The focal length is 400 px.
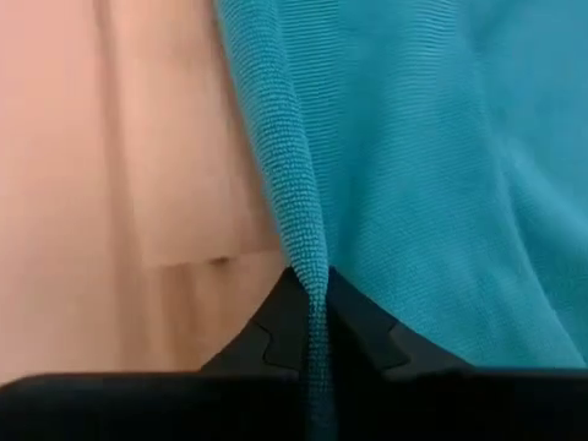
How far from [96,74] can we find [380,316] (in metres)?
0.112

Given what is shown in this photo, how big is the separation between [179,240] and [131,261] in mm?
15

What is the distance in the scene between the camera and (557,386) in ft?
0.115

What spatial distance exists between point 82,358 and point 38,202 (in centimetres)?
4.8

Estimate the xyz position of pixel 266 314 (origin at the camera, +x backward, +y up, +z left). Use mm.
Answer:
(-76, -18, 5)

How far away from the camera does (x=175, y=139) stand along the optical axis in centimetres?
12.2

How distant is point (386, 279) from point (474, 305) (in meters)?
0.029

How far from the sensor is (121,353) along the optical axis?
0.366 ft

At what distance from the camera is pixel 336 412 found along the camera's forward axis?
0.081 metres

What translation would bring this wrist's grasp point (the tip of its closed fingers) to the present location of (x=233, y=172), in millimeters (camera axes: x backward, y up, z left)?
(-14, 34, 25)

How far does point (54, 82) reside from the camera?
0.120 m

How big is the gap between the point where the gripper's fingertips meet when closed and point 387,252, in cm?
2.3

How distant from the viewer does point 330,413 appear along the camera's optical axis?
3.31 inches

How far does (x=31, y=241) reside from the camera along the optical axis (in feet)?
0.370

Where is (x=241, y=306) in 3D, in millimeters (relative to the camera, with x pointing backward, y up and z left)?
(-118, -26, 16)

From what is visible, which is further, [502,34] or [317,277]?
[502,34]

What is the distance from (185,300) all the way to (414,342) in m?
0.072

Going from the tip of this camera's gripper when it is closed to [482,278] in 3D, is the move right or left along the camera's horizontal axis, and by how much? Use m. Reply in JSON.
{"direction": "right", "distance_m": 0.049}

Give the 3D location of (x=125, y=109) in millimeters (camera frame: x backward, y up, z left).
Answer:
(-122, 35, 53)

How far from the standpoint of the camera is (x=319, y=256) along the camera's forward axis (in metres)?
0.101

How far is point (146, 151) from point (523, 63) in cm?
12.6

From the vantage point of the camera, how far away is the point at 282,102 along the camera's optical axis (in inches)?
4.31
